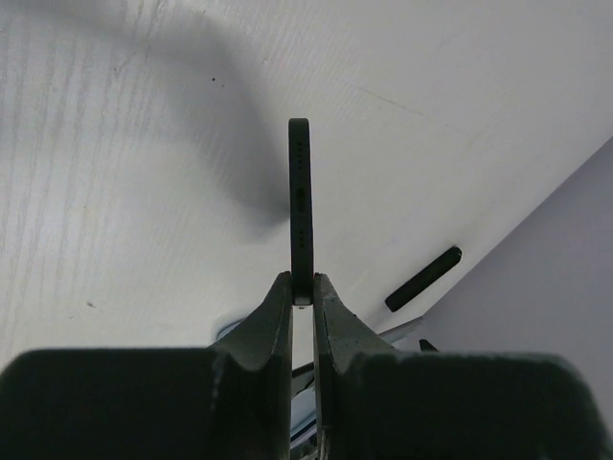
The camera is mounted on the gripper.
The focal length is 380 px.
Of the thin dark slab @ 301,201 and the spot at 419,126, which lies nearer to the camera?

thin dark slab @ 301,201

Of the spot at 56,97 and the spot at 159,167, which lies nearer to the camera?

spot at 56,97

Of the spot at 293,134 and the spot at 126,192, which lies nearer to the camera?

spot at 293,134

